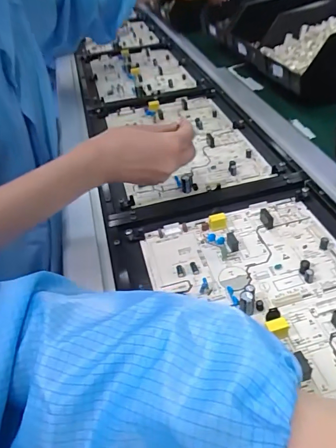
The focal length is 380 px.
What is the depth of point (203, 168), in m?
0.599
